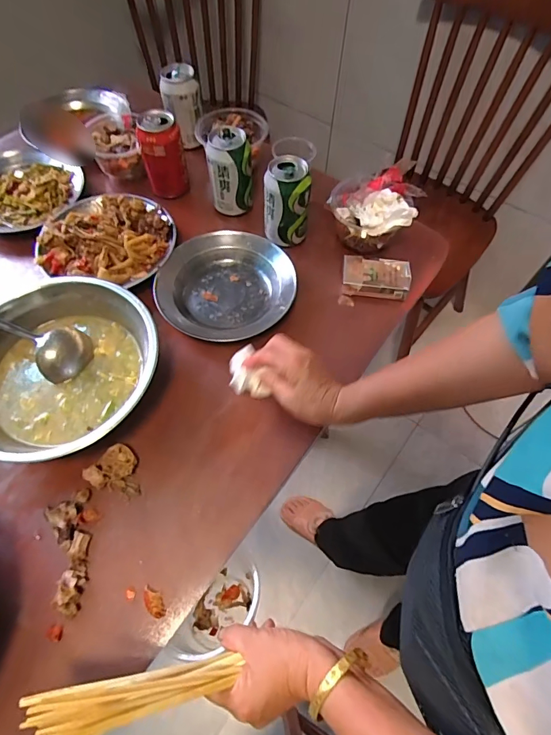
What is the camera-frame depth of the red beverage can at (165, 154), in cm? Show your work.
Opposite edges: (152, 109), (175, 198)
Real span across the line of sight ≈ 14.5 cm
Span in pixels = √((175 − 152)² + (198 − 109)²) = 92 px
Focal length ≈ 410 px
Depth = focal length × real span / span in pixels = 410 × 14.5 / 92 = 64.6 cm
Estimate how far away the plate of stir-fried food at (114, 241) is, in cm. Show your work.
Opposite edges: (36, 241), (176, 241)
Real span across the line of sight ≈ 20.5 cm
Span in pixels = 176 − 36 = 140 px
Depth = focal length × real span / span in pixels = 410 × 20.5 / 140 = 60.0 cm
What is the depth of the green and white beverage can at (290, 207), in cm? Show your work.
Opposite edges: (287, 155), (287, 247)
Real span across the line of sight ≈ 13.4 cm
Span in pixels = 247 − 155 = 92 px
Depth = focal length × real span / span in pixels = 410 × 13.4 / 92 = 59.7 cm
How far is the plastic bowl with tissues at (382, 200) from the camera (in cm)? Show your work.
Opposite edges: (336, 226), (425, 193)
Real span across the line of sight ≈ 14.0 cm
Span in pixels = √((425 − 336)² + (226 − 193)²) = 95 px
Depth = focal length × real span / span in pixels = 410 × 14.0 / 95 = 60.4 cm
